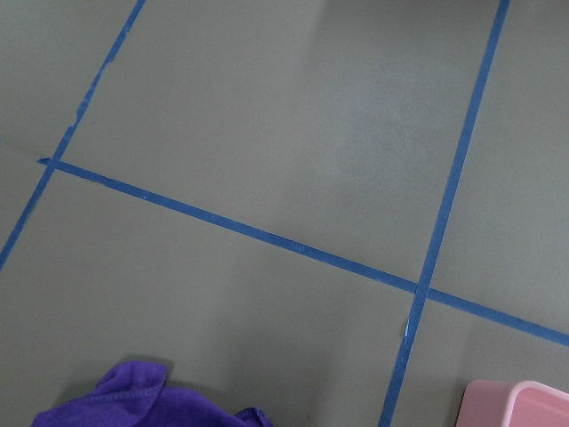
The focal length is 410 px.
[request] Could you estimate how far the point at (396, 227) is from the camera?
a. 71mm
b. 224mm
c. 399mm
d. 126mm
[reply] c.
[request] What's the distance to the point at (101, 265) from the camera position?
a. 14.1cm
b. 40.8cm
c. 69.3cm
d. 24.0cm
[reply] b.
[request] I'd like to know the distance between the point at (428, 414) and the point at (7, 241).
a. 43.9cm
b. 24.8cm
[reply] a.
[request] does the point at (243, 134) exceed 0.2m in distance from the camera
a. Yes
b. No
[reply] a.
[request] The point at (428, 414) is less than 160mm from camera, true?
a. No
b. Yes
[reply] a.
